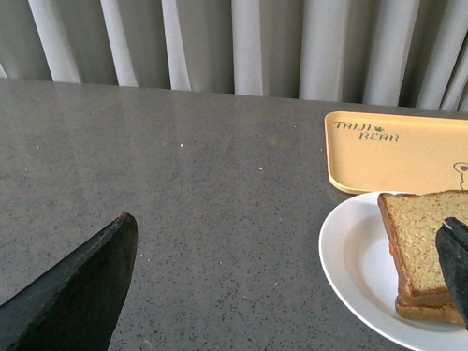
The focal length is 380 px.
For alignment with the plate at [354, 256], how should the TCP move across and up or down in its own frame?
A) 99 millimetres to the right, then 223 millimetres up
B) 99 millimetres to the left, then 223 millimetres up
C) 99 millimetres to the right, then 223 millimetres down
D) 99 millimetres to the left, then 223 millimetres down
C
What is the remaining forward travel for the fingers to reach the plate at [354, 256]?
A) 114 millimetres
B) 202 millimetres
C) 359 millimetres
B
